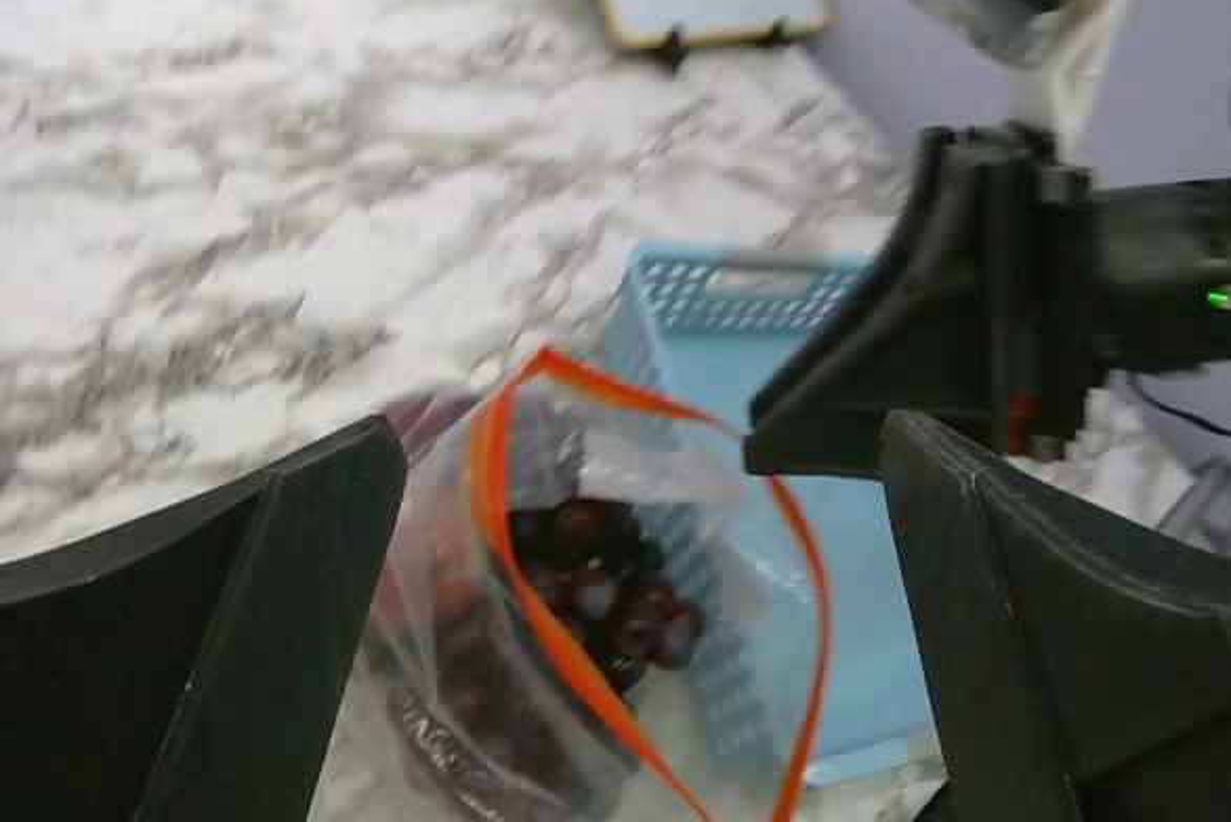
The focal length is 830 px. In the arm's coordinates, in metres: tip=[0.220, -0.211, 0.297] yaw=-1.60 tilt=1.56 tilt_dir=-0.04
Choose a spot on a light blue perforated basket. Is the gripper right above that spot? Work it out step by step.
Light blue perforated basket: at (706, 322)
Where the gripper would land: (411, 761)
Gap right in the picture ~ 0.141 m
Gap up in the picture ~ 0.273 m
Picture right, in the arm's axes = (cos(yaw), sin(yaw)) = (cos(-1.60), sin(-1.60)) = (-0.029, -1.000)
Picture up, in the arm's axes = (-sin(yaw), cos(yaw)) = (1.000, -0.029)
Move = gap right * picture right + gap up * picture up = 0.141 * (-0.029, -1.000) + 0.273 * (1.000, -0.029) = (0.269, -0.149) m
Goal = tip + move = (0.220, -0.211) + (0.269, -0.149) = (0.489, -0.360) m
Length of the move = sqrt(0.269**2 + (-0.149)**2) = 0.308 m
Lined up (within 0.02 m)? 0.308 >= 0.02, so no
